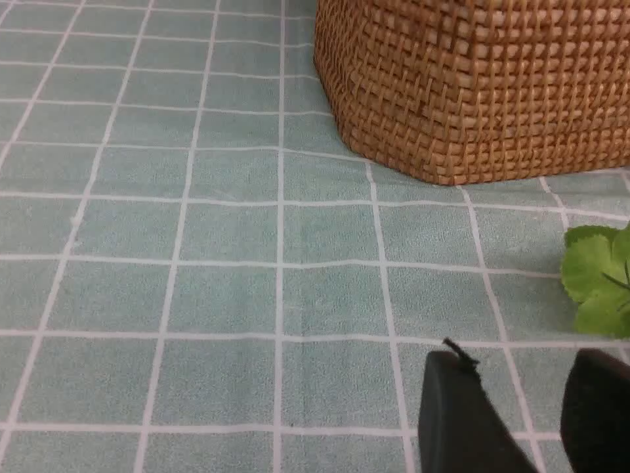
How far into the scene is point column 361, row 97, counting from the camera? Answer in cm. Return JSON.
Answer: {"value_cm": 30.8}
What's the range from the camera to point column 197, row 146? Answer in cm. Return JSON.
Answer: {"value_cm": 32.0}
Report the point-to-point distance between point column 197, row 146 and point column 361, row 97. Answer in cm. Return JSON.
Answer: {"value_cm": 9.1}
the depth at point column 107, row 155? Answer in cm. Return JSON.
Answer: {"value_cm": 30.7}
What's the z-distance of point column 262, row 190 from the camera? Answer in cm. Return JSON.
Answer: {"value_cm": 30.0}
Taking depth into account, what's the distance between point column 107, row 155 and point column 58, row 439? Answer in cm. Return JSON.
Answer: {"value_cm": 15.6}
